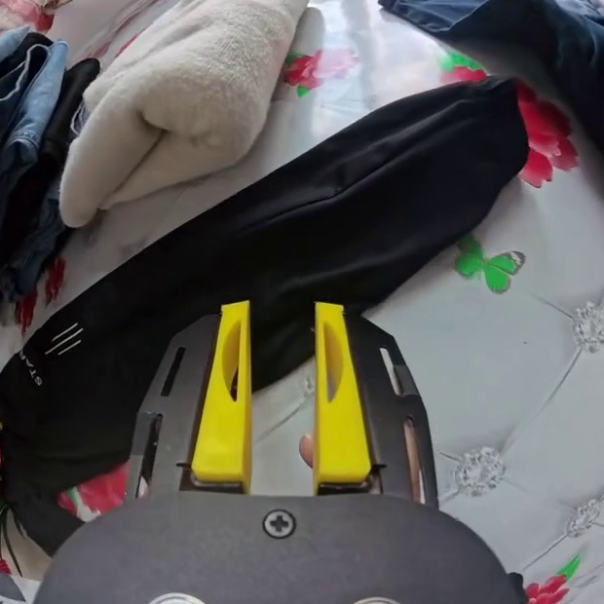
Of pixel (209, 262) and pixel (35, 359), the shallower in depth is pixel (209, 262).
The vector from pixel (237, 127) to pixel (188, 137) has a length of 4.2cm.
Of the two, pixel (322, 132) and pixel (288, 452), the farther is pixel (322, 132).
Pixel (237, 127) appears at a camera distance of 19.2cm.
Along the camera's viewing axis, pixel (182, 245) is 22.1cm out.
In camera coordinates, pixel (188, 137) has a depth of 19.1cm.
